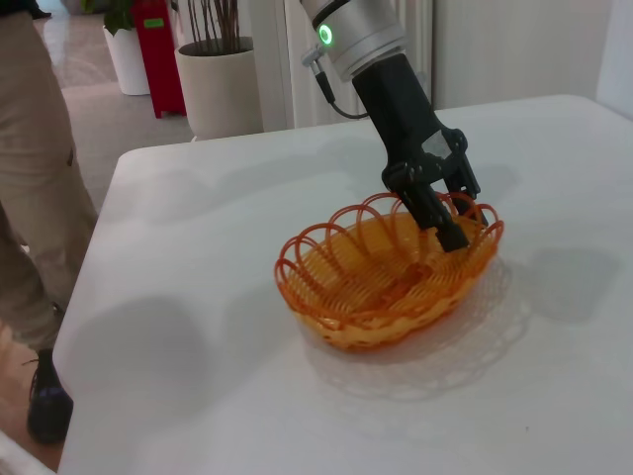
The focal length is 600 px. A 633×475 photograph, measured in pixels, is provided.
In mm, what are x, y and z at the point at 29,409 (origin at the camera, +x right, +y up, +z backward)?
(-607, -353, -1252)

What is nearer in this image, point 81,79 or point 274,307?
point 274,307

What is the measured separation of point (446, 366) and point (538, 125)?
428 mm

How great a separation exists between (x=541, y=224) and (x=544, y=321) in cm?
13.1

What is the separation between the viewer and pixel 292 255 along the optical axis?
1.575ft

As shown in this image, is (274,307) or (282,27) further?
(282,27)

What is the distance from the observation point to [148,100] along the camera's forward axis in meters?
3.036

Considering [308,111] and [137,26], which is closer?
[308,111]

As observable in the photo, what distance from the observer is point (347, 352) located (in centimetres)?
37.3

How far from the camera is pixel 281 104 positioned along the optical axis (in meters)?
1.845

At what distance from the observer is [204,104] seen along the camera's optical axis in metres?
2.057

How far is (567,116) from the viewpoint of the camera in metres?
0.708

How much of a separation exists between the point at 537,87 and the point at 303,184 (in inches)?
26.55

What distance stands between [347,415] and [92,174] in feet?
6.960

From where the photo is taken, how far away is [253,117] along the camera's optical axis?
207.8 centimetres

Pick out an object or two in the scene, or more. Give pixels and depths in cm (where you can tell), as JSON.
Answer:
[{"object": "basket", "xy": [381, 282], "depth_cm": 43.9}, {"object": "person", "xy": [35, 198]}]

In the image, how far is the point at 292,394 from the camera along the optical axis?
0.345 m

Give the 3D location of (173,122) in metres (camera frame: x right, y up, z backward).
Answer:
(-0.668, 0.524, -2.699)
